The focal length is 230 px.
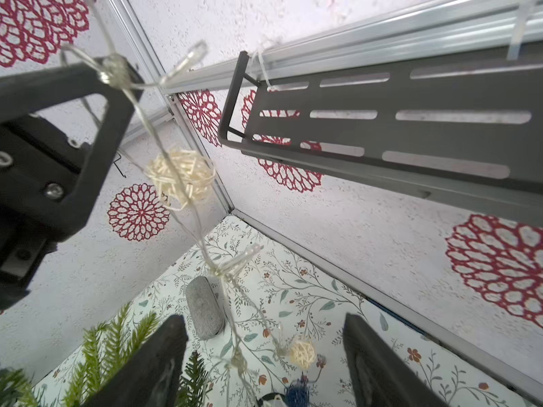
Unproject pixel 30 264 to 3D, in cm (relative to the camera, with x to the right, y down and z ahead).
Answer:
(-11.5, 2.7, 10.5)

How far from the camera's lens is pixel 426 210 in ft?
1.005

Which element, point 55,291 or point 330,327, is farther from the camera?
point 55,291

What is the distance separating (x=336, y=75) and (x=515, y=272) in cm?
29.5

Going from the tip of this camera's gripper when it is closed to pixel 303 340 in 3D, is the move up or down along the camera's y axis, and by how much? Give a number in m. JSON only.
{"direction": "down", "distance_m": 0.195}

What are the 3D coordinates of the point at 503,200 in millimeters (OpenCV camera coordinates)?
(136, -2, 137)

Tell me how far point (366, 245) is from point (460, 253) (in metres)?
0.148

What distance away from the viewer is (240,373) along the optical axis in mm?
432

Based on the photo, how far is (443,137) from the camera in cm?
16.4

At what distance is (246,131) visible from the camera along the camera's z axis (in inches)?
13.06

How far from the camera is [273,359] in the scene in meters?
0.435

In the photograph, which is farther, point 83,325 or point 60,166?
point 83,325

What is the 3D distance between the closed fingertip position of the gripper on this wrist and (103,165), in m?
0.109

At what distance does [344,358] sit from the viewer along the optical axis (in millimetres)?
399

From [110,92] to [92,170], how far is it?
3.7cm

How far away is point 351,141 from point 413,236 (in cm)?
21.5

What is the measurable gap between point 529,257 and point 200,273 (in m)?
0.640

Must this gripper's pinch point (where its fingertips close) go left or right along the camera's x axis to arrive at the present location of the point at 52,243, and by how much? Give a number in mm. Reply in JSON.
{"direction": "left", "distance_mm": 112}

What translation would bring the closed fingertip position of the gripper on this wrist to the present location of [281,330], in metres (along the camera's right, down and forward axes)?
(0.023, 0.192, 0.372)

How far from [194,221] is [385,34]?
74.7 centimetres

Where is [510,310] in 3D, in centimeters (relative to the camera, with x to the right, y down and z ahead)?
(30.9, 12.8, 30.6)

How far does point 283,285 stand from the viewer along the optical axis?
54.2 cm

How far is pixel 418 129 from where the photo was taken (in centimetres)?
17.6

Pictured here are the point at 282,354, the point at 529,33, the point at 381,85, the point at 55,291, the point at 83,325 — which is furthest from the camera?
the point at 83,325

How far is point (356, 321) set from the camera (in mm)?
89

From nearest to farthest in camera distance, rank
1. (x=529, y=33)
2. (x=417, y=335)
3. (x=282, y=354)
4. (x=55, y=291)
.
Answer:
(x=529, y=33) → (x=417, y=335) → (x=282, y=354) → (x=55, y=291)

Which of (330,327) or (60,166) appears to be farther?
(330,327)
